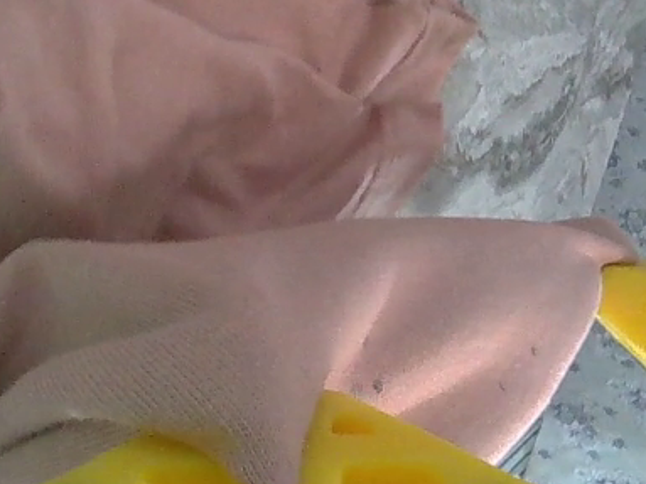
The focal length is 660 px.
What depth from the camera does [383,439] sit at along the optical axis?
0.258 feet

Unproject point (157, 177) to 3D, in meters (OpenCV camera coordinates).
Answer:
(-0.048, -0.019, 0.190)

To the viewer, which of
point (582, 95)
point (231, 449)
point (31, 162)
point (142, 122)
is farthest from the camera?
point (582, 95)

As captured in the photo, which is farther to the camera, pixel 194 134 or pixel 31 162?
pixel 194 134

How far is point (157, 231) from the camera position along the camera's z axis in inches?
8.13

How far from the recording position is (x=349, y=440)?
78 mm

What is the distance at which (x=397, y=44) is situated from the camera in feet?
0.916

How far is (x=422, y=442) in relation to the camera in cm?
7.8

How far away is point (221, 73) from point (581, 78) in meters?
0.353

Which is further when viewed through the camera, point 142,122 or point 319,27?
point 319,27

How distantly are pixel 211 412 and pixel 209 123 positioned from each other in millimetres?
140

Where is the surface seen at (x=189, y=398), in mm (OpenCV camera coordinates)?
(-15, 17, 74)

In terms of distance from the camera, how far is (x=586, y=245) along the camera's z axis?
0.210m

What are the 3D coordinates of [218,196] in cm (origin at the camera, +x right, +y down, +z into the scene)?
(-3.6, -1.6, 22.5)

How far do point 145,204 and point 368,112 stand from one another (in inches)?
4.67

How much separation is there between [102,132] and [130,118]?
1.1 centimetres

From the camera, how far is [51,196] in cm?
15.0

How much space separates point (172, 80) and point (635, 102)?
23.07 inches

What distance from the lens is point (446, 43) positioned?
1.011ft

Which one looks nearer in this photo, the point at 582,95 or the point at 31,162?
the point at 31,162

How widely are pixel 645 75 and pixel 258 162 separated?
1.754 ft

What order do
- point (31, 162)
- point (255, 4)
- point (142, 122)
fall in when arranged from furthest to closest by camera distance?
point (255, 4), point (142, 122), point (31, 162)

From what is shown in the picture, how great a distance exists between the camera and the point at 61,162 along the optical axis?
0.495 ft
